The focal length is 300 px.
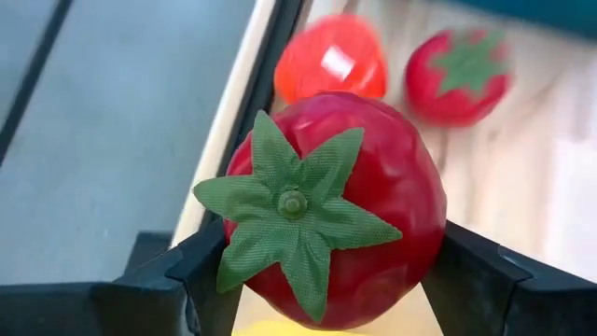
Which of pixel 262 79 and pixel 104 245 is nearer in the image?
pixel 262 79

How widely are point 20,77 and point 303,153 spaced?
178.6 centimetres

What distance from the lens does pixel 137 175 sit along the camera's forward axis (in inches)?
45.69

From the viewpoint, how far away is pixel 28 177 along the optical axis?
121.3cm

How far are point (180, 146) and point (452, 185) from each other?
110.7cm

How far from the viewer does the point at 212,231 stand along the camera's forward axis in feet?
0.277

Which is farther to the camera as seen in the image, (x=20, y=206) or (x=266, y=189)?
(x=20, y=206)

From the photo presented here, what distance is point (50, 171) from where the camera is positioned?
1208mm

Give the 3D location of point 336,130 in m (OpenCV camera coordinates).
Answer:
(0.009, -0.010, 0.075)

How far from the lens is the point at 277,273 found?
75 millimetres

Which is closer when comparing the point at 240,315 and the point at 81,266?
the point at 240,315

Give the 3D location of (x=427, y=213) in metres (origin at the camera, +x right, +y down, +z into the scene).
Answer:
(0.031, 0.010, 0.074)

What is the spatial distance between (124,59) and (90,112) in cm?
26.3

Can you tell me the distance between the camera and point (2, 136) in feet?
4.137

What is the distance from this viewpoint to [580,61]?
0.240m

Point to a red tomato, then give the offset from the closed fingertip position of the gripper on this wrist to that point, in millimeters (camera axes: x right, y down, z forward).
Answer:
(340, 220), offset (-1, -8, -39)

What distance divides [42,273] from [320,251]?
1.502 meters

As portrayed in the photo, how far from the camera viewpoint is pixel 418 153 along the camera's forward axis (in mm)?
76
